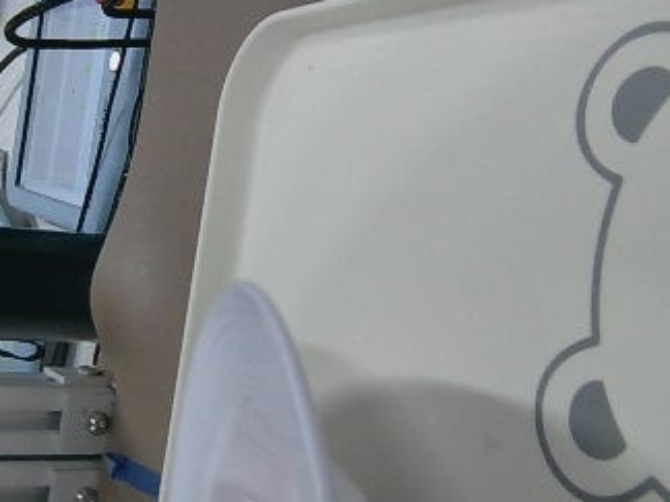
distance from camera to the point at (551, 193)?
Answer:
23.7 centimetres.
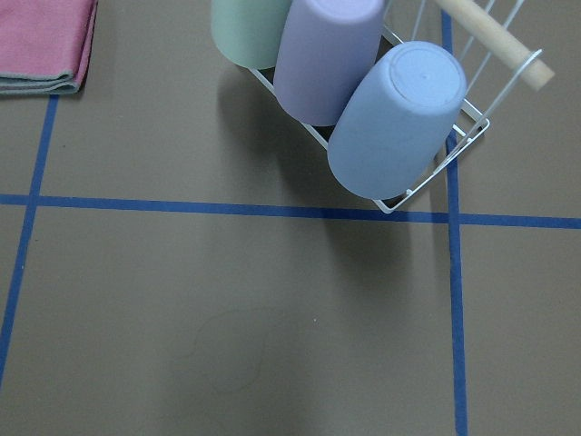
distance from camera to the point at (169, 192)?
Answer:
40.2 centimetres.
